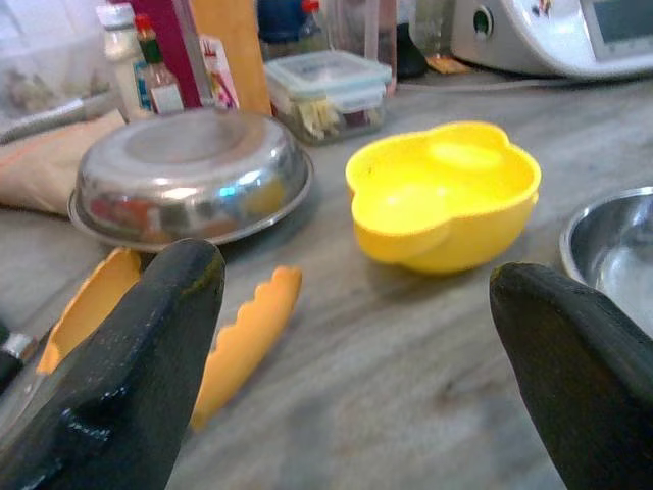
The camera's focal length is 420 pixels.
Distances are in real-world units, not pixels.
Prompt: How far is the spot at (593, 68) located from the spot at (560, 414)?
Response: distance from the spot at (593, 68) to the spot at (560, 414) is roughly 52.4 cm

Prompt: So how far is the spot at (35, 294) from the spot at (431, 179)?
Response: Taking depth into account, the spot at (35, 294) and the spot at (431, 179) are 27.5 cm apart.

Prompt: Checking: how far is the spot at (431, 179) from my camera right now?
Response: The z-distance from the camera to the spot at (431, 179) is 28.4 cm.

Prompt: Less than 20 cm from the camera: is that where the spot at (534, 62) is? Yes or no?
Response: no

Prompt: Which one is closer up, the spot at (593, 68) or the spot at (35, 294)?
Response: Of the two, the spot at (593, 68) and the spot at (35, 294), the one nearest the camera is the spot at (35, 294).

